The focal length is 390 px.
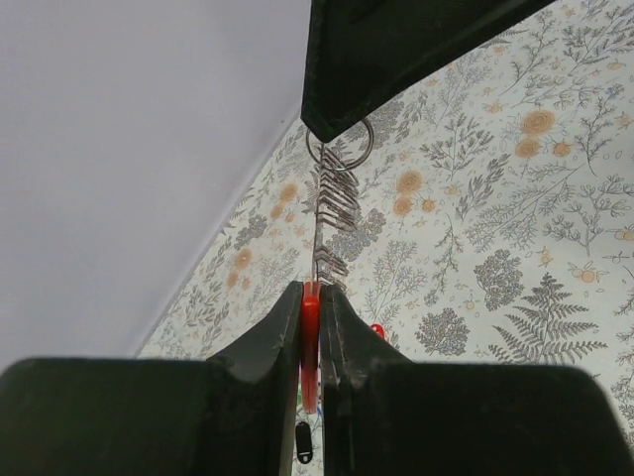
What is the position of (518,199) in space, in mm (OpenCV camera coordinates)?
(245, -54, 470)

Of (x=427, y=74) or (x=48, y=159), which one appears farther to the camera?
(x=48, y=159)

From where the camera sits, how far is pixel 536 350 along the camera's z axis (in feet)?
1.287

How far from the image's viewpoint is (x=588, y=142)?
1.487 feet

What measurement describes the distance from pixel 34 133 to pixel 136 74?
6.85 inches

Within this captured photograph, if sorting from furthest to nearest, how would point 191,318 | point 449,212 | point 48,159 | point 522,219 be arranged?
1. point 191,318
2. point 48,159
3. point 449,212
4. point 522,219

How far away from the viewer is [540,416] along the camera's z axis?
3.1 cm

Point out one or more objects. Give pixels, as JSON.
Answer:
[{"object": "red tag", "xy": [310, 326]}, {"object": "keyring", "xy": [339, 149]}]

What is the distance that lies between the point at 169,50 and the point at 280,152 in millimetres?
265

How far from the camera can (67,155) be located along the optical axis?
1.930 ft

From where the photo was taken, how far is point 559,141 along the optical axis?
1.552 feet

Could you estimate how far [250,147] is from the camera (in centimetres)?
80.0

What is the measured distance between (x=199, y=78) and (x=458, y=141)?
17.95 inches

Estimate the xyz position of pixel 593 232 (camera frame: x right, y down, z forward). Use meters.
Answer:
(0.295, -0.012, 0.410)

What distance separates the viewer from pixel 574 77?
1.638 ft

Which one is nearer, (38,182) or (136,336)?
(38,182)

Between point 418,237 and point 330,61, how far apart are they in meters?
0.441

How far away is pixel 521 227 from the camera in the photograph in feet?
1.490
